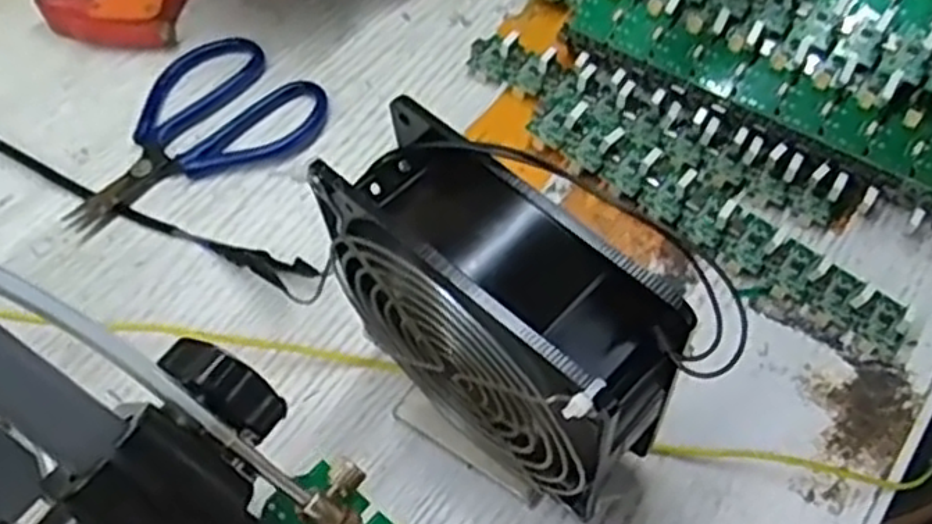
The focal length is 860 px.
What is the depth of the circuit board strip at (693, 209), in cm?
41.2
